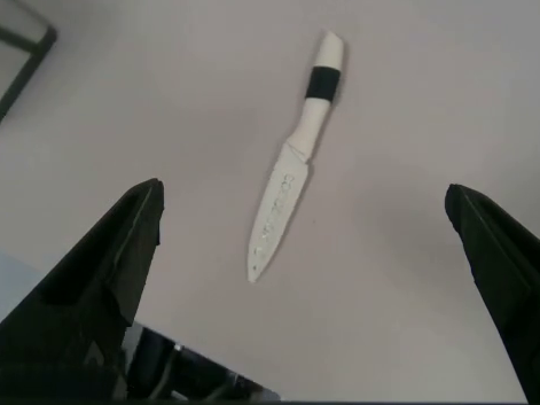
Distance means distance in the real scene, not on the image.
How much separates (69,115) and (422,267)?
329 millimetres

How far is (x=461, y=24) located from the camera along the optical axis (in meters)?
0.29

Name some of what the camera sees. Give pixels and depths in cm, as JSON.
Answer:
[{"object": "knife", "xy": [292, 169], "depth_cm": 29.9}]

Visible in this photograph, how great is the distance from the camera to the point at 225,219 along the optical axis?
0.31 metres

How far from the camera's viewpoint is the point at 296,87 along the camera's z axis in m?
0.31

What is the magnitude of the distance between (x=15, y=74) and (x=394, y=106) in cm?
34.5

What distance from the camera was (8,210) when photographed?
0.34 meters

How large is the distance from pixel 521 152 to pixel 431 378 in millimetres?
181

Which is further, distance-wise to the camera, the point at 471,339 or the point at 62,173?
the point at 62,173

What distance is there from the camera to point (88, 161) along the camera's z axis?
0.33 m

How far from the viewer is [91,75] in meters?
0.34

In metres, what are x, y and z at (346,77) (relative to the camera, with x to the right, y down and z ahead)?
(0.062, -0.101, 0.302)

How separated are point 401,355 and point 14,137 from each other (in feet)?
1.26

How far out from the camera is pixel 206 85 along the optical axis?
1.056 ft

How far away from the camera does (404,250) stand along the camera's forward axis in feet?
0.92

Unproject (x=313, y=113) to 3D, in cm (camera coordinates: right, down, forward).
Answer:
(3.5, -7.1, 29.7)
